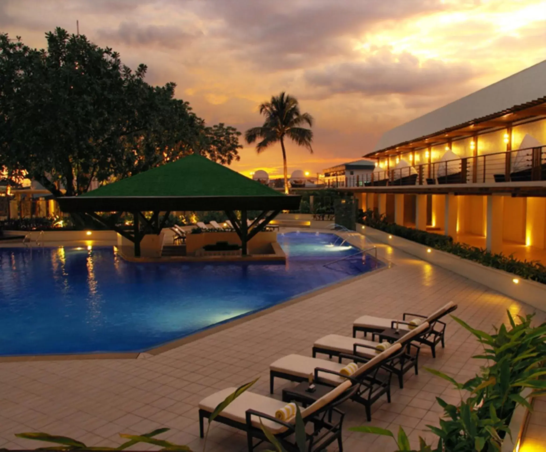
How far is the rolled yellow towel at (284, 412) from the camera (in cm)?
543.0
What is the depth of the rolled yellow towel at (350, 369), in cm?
668.0
